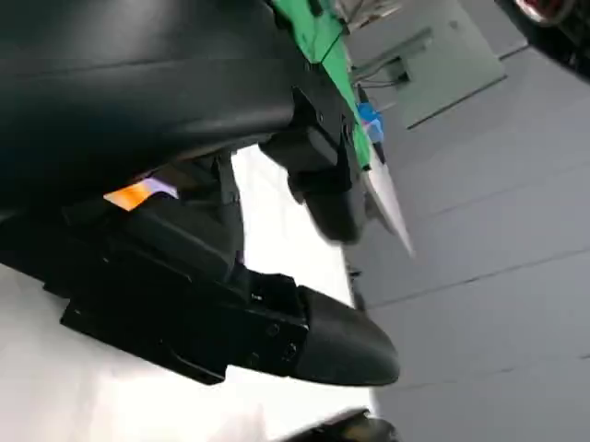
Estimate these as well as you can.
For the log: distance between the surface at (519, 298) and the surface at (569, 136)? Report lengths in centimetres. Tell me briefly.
Roughly 89 cm in a straight line.
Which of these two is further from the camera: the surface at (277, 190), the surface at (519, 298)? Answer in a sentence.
The surface at (519, 298) is more distant.
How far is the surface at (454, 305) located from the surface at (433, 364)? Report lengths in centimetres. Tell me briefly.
Straight line: 29 cm.
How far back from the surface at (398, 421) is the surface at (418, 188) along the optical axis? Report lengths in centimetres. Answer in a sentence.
I'd say 43 cm.
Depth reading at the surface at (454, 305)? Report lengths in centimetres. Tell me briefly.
172 cm, roughly.
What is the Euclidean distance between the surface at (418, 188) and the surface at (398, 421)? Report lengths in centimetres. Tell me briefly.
approx 121 cm
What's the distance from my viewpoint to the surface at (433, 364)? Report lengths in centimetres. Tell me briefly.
Approximately 167 cm.
